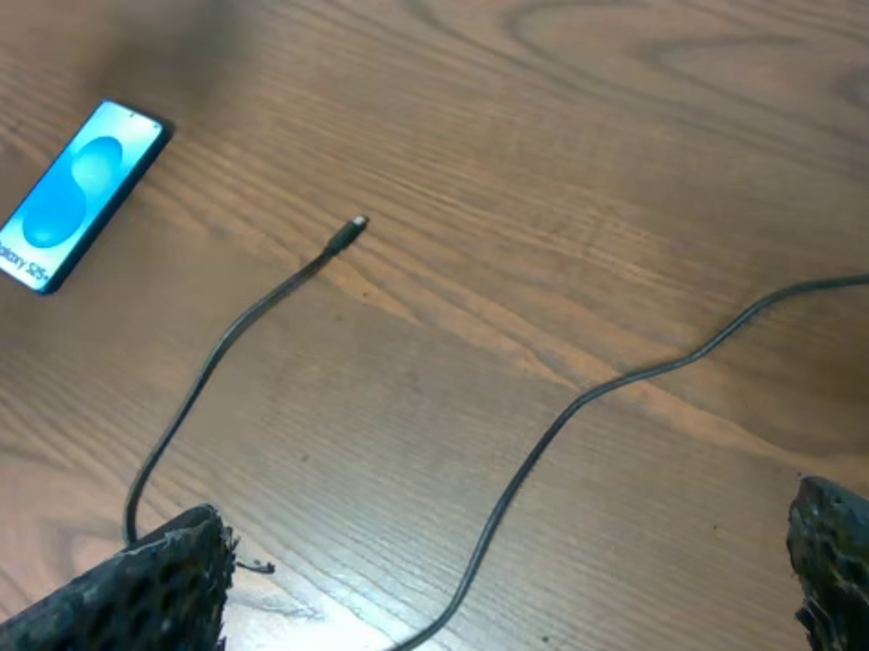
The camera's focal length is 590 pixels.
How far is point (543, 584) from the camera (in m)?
0.32
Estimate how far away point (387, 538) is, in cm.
34.2
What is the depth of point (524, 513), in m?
0.34
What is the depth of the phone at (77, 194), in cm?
44.1
